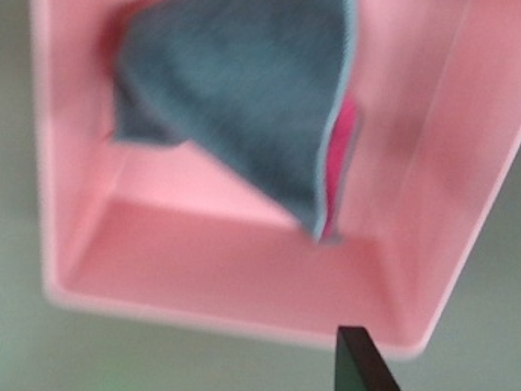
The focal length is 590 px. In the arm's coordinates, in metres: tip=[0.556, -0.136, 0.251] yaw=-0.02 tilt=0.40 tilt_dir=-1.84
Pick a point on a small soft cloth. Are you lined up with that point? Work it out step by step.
Small soft cloth: pixel (233, 67)
Where the gripper would land: (224, 50)
Error right in the image ≈ 0.005 m
Error up in the image ≈ -0.010 m
Image right, in the arm's axes = (cos(yaw), sin(yaw)) = (cos(-0.02), sin(-0.02)) = (1.000, -0.020)
Image up, in the arm's axes = (-sin(yaw), cos(yaw)) = (0.020, 1.000)
Move = error right × image right + error up × image up = 0.005 × (1.000, -0.020) + (-0.010) × (0.020, 1.000) = (0.005, -0.010) m
New position = tip + move = (0.556, -0.136) + (0.005, -0.010) = (0.561, -0.146) m
Length of the move = √(0.005² + (-0.010)²) = 0.011 m
Lined up (within 0.02 m)? 0.011 < 0.02, so yes
